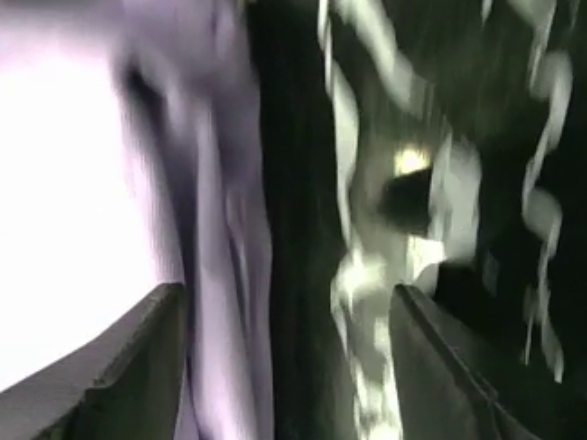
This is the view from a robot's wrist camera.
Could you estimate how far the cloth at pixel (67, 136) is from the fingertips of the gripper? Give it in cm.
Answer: Distance is 6.8 cm.
